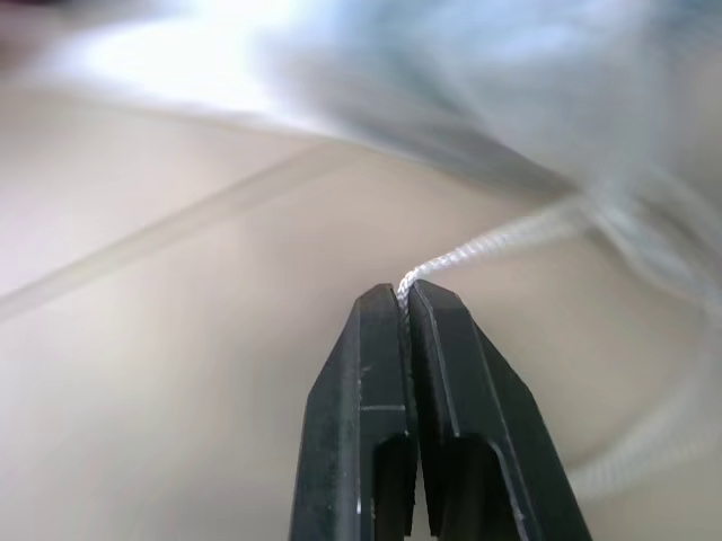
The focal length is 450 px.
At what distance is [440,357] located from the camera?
68 millimetres

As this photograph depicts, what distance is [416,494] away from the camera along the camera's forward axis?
71 millimetres

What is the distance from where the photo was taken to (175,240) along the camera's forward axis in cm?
12.5

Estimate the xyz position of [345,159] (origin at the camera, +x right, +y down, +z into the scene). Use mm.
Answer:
(-5, -33, 132)

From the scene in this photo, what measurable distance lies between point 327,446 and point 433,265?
0.056 m

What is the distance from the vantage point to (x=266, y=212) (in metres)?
0.130

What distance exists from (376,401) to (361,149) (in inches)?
3.50

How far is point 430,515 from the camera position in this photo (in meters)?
0.065

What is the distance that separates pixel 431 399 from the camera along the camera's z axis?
65mm

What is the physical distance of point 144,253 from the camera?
124mm

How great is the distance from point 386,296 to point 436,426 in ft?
0.088

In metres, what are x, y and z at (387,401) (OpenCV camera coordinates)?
(0.004, 0.018, 0.061)

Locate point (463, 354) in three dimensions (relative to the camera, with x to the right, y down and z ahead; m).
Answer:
(0.016, 0.013, 0.069)

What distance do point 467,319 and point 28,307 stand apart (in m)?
0.114

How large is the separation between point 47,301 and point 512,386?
0.119m

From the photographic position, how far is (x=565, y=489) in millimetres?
55

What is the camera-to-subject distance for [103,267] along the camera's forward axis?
0.400ft

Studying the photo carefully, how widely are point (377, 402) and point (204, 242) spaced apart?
83 millimetres
